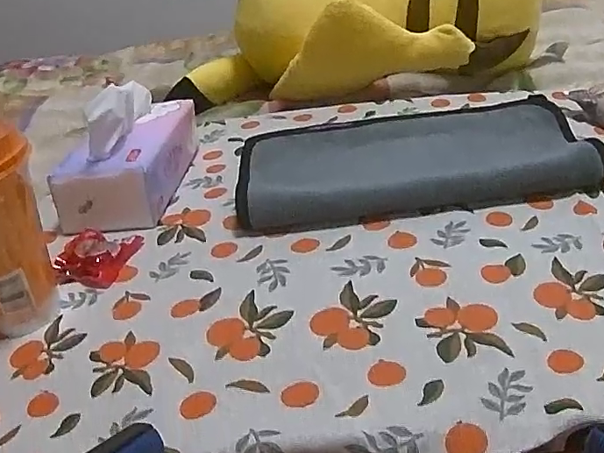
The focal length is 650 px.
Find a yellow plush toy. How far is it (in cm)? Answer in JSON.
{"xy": [373, 14], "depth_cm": 66.8}
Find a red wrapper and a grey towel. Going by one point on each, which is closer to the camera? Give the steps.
Red wrapper: pixel (97, 255), depth ≈ 46.4 cm
Grey towel: pixel (417, 167), depth ≈ 53.1 cm
Depths: 46.4 < 53.1
Closer: red wrapper
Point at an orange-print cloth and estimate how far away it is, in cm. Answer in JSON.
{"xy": [373, 338], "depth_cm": 38.6}
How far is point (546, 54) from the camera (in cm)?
85.4
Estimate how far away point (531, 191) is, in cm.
51.1
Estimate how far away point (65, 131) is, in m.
0.78
